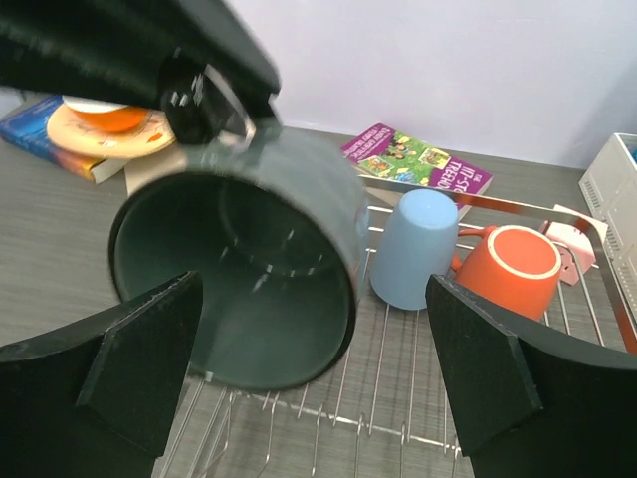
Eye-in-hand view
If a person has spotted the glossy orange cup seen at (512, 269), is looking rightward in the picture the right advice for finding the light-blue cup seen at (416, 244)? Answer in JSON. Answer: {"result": "no"}
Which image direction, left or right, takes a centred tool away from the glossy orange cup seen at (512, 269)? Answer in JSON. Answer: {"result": "left"}
